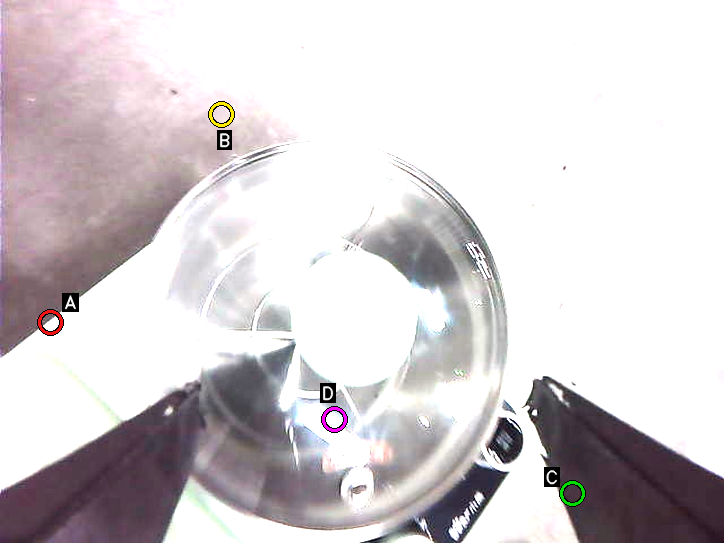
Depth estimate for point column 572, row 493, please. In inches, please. 4.0 inches
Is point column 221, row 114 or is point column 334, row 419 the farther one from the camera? point column 221, row 114
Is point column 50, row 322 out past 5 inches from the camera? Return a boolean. true
